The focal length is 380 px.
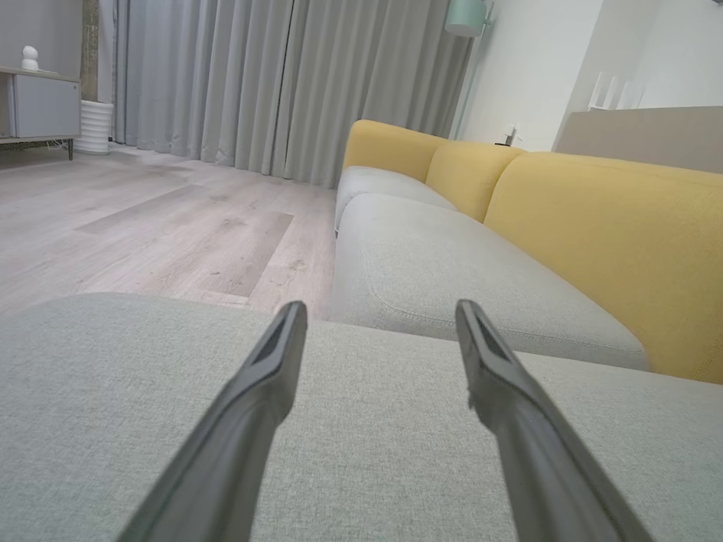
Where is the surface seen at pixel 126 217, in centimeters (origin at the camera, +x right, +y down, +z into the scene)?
(-103.0, -23.5, 168.2)

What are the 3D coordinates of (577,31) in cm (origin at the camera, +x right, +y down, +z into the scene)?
(102.0, -113.8, 172.3)

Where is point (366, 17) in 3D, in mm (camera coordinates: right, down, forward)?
(46, -2151, 3214)

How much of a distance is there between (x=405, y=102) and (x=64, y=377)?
3638mm

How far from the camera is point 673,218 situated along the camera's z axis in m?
0.719

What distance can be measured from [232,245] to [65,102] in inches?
62.33

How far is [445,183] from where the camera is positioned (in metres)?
2.233

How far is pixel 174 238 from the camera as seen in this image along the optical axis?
1.563 metres

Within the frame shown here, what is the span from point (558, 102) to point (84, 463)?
2.144 meters

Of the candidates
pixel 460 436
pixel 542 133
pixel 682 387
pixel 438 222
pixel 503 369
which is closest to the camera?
pixel 503 369

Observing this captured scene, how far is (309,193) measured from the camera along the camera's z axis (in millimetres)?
3138

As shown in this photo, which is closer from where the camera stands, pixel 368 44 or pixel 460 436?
pixel 460 436

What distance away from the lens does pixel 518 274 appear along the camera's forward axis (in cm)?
79.1

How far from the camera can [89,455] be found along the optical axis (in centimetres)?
20.7

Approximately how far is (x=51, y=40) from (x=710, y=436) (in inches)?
141.52

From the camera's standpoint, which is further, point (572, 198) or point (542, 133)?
point (542, 133)

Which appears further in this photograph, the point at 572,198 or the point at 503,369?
the point at 572,198

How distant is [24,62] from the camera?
2140mm

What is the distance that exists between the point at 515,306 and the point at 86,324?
0.600 meters

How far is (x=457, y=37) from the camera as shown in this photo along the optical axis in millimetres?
3316

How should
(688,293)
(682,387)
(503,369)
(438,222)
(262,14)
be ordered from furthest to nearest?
(262,14) > (438,222) > (688,293) > (682,387) > (503,369)

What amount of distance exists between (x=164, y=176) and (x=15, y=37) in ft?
3.553

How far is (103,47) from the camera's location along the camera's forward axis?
3100 mm
